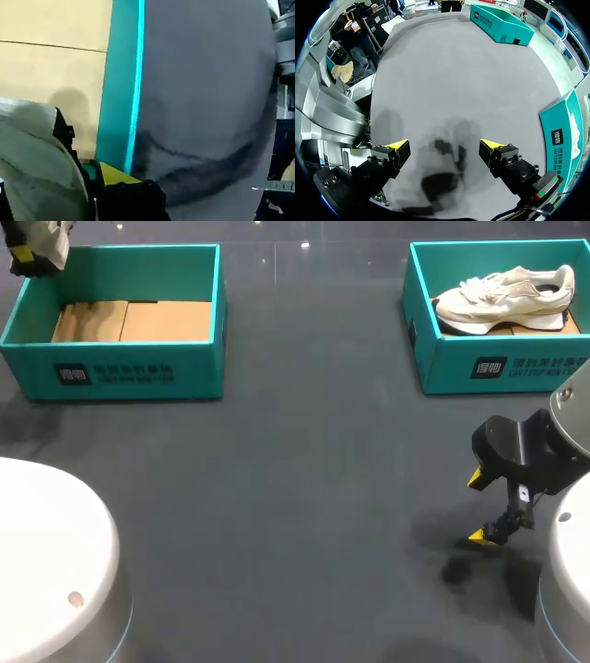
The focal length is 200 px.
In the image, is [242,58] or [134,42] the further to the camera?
[242,58]

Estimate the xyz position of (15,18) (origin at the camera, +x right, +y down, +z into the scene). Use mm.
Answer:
(-234, -169, 285)

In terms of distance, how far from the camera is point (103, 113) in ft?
1.117

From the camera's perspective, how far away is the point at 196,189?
1.585 ft

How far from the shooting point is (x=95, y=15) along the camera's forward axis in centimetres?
34.9

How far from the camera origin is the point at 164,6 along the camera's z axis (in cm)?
42.4

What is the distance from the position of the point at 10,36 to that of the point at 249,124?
0.639 m

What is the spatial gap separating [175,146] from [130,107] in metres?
0.228

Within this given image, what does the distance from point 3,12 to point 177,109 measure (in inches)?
16.03

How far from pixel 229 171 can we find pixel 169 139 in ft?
0.806

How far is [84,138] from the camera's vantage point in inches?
13.93

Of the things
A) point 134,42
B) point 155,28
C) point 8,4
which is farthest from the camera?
point 155,28

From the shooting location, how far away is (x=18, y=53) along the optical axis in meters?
0.294

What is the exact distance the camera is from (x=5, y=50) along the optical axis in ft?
0.926

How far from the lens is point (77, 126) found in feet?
1.137

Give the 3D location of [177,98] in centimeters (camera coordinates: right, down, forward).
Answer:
(6.5, -2.4, 44.0)

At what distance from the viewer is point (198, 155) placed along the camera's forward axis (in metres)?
0.475

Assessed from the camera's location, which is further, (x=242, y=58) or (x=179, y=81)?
(x=242, y=58)

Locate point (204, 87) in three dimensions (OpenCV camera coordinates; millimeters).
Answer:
(137, -51, 473)

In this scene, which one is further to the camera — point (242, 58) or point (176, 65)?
point (242, 58)

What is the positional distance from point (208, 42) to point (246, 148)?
0.327 metres

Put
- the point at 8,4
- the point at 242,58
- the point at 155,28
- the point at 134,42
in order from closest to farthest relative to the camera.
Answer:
1. the point at 134,42
2. the point at 8,4
3. the point at 155,28
4. the point at 242,58

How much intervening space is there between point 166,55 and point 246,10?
388 millimetres
